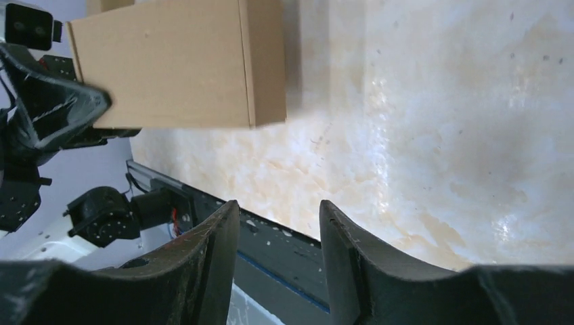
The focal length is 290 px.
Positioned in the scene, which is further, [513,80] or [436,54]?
[436,54]

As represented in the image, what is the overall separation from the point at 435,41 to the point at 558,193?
3.87 inches

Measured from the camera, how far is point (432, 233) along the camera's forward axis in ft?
0.618

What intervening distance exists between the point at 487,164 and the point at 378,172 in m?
0.068

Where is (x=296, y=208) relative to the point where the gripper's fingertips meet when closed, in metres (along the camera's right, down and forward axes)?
(0.013, 0.022, 0.137)

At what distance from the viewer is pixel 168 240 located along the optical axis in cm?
61.8

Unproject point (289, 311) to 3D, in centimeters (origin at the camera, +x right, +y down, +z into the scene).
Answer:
(0.2, 16.2, 32.2)

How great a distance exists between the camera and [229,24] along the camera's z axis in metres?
0.184

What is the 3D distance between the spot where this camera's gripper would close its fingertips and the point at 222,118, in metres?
0.085

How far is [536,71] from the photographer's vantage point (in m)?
0.134

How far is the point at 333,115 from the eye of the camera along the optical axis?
0.749 feet

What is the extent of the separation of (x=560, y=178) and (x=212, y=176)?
36.0 centimetres

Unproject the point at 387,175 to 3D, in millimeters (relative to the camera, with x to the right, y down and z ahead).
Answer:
(70, 7, 204)

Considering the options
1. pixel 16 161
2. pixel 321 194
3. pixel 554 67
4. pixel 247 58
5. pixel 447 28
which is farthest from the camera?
pixel 16 161

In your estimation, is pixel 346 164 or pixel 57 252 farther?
pixel 57 252

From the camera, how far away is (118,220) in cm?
44.9

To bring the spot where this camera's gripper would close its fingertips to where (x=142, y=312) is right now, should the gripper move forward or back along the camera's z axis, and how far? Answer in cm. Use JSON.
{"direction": "back", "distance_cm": 9.7}

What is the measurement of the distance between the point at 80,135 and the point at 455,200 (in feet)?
1.103

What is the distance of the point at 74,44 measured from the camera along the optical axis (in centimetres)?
24.9

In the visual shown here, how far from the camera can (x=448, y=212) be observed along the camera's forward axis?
0.583 feet

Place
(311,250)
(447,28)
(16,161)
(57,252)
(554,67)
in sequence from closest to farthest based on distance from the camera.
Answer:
1. (554,67)
2. (447,28)
3. (311,250)
4. (16,161)
5. (57,252)

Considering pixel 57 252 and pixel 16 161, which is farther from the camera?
pixel 57 252

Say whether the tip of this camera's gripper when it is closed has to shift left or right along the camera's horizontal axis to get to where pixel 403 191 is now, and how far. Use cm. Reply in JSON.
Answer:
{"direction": "right", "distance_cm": 8.2}

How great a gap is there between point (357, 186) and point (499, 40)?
0.409 ft

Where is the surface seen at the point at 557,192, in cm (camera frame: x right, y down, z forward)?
(12.9, 1.3, 13.8)

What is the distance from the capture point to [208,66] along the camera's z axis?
0.645 feet

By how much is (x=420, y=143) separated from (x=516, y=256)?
79 mm
